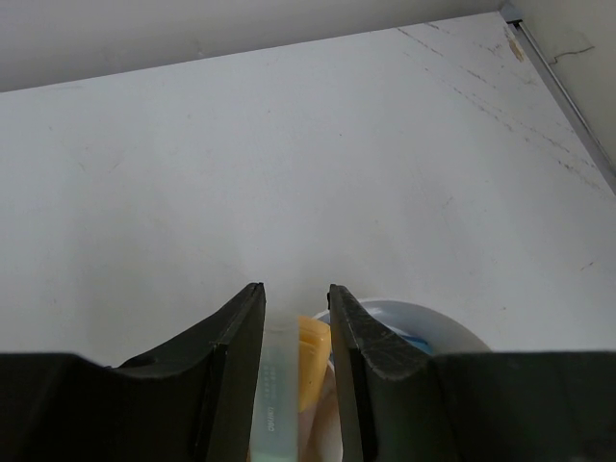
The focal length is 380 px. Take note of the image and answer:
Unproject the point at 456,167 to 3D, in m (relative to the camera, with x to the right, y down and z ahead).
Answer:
(0.136, -0.064, 0.349)

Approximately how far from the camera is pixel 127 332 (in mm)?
280

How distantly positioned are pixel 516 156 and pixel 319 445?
316 millimetres

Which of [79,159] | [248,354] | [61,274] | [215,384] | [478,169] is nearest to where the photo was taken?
[215,384]

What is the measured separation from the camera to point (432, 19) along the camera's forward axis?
43.1 cm

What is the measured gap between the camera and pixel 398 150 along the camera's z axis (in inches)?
13.77

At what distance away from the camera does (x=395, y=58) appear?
0.387m

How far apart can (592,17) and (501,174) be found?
0.184 metres

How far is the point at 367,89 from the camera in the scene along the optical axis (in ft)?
1.216

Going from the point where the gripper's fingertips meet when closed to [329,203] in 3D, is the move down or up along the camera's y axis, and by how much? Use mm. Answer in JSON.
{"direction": "up", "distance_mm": 45}

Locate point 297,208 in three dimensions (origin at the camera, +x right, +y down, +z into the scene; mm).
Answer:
(-11, -24, 323)

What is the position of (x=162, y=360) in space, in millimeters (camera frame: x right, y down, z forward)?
(-25, 20, 62)

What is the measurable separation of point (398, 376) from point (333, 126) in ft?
1.085

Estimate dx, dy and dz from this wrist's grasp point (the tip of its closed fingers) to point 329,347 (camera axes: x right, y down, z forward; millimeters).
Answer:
(15, 39, 37)

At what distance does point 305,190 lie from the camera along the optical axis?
0.329 meters

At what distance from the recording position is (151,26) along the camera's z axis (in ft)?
1.130

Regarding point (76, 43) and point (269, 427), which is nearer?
point (269, 427)

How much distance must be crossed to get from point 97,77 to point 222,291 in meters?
0.243

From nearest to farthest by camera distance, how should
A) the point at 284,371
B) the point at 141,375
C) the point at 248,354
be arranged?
the point at 141,375 < the point at 248,354 < the point at 284,371

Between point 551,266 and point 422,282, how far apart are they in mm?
119

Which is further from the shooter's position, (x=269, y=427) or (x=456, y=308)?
(x=456, y=308)

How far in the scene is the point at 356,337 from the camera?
0.081 metres

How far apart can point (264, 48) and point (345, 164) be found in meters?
0.166

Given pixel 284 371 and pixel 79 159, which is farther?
pixel 79 159

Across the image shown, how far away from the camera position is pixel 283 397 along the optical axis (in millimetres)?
175

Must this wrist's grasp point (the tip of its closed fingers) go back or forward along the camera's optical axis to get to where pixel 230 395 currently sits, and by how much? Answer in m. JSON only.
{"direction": "back", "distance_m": 0.056}

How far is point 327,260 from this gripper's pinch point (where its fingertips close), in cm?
16.1
